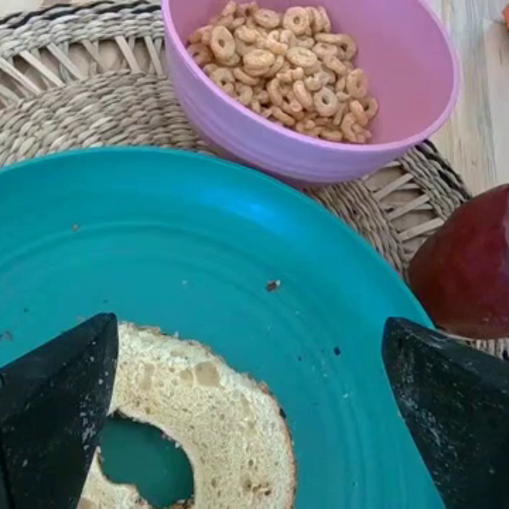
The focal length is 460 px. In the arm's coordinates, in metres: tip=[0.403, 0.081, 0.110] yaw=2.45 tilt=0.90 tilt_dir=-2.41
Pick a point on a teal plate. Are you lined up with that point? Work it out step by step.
Teal plate: pixel (150, 233)
Spot straight below the gripper: (204, 403)
Error right in the picture: about -0.024 m
Error up in the picture: about 0.081 m
Picture right, in the arm's axes = (cos(yaw), sin(yaw)) = (cos(2.45), sin(2.45)) = (-0.770, 0.638)
Picture up, in the arm's axes = (-sin(yaw), cos(yaw)) = (-0.638, -0.770)
Move = error right * picture right + error up * picture up = -0.024 * (-0.770, 0.638) + 0.081 * (-0.638, -0.770) = (-0.033, -0.078) m
Goal = tip + move = (0.403, 0.081) + (-0.033, -0.078) = (0.370, 0.003) m
Distance to move = sqrt((-0.033)^2 + (-0.078)^2) = 0.085 m
Lined up (within 0.02 m)? 0.085 >= 0.02, so no
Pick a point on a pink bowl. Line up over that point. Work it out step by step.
Pink bowl: pixel (407, 58)
Spot straight below the gripper: (204, 403)
Error right in the picture: about 0.108 m
Error up in the picture: about 0.184 m
Picture right, in the arm's axes = (cos(yaw), sin(yaw)) = (cos(2.45), sin(2.45)) = (-0.770, 0.638)
Picture up, in the arm's axes = (-sin(yaw), cos(yaw)) = (-0.638, -0.770)
Move = error right * picture right + error up * picture up = 0.108 * (-0.770, 0.638) + 0.184 * (-0.638, -0.770) = (-0.201, -0.073) m
Goal = tip + move = (0.403, 0.081) + (-0.201, -0.073) = (0.202, 0.008) m
Distance to move = sqrt((-0.201)^2 + (-0.073)^2) = 0.214 m
Lined up to begin with (within 0.02 m)? 0.214 >= 0.02, so no
